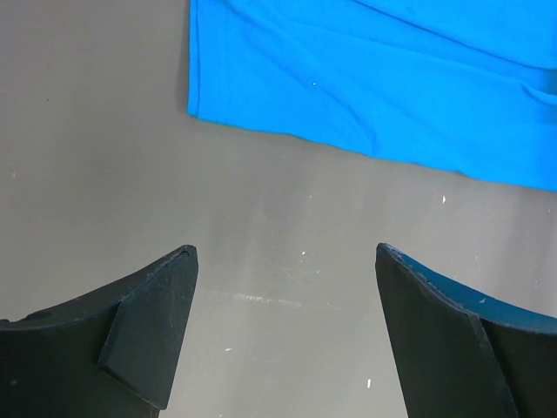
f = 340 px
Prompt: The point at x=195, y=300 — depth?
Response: roughly 24.3 cm

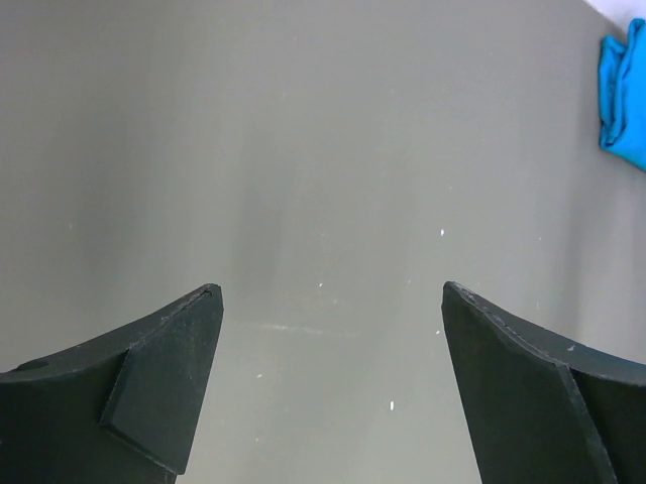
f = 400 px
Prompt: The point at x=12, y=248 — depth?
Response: roughly 25.4 cm

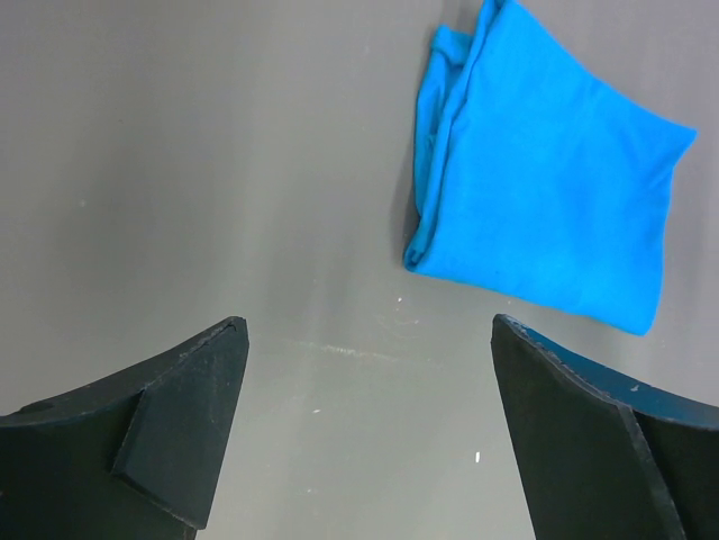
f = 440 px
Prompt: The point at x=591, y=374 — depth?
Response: roughly 9.3 cm

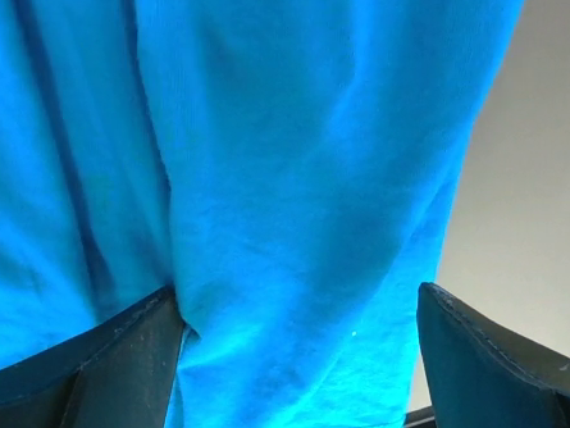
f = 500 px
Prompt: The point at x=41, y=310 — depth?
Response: roughly 13.7 cm

